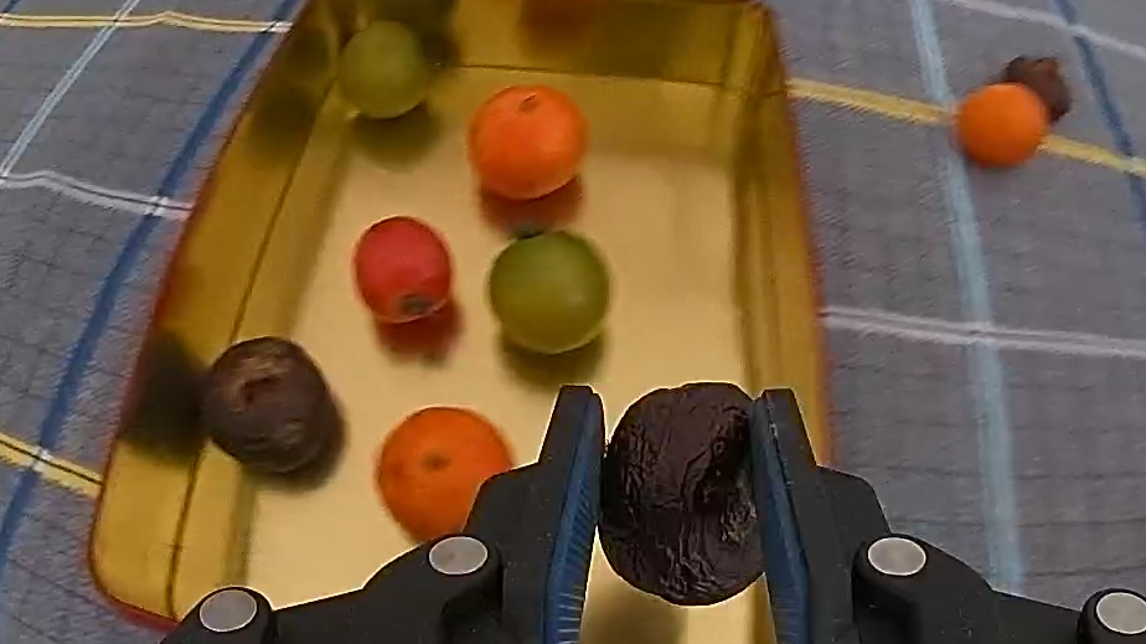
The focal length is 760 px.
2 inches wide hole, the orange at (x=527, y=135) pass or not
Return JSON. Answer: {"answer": true}
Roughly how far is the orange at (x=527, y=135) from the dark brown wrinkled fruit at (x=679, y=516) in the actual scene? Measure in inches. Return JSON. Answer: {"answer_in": 6.4}
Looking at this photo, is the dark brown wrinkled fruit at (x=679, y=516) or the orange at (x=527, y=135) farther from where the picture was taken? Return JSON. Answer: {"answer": "orange"}
